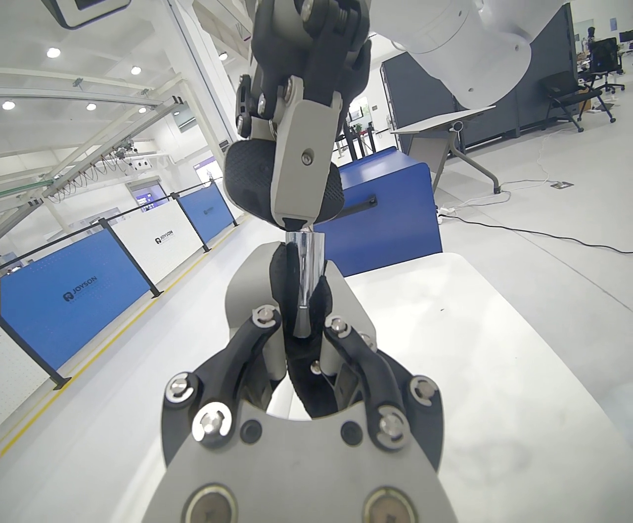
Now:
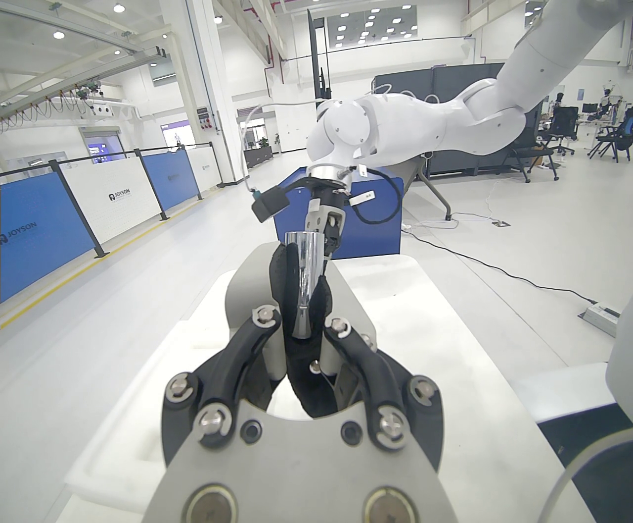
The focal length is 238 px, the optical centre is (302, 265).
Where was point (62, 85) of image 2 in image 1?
[102, 150]
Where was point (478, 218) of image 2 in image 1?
[533, 183]
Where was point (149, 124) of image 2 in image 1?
[183, 167]
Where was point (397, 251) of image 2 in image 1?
[439, 249]
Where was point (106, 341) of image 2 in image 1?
[165, 377]
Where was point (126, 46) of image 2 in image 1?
[147, 103]
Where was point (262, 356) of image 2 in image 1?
on the gripper
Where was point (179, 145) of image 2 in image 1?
[210, 180]
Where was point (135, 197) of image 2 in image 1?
[178, 236]
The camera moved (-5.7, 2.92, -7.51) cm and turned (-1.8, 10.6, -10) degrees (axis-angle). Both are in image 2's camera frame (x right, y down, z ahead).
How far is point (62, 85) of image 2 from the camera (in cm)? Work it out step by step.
In image 1: (102, 150)
Lens distortion: too large to triangulate
Estimated depth ≈ 420.4 cm
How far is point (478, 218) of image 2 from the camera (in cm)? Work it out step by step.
In image 1: (533, 183)
Lens distortion: too large to triangulate
Estimated depth ≈ 234.4 cm
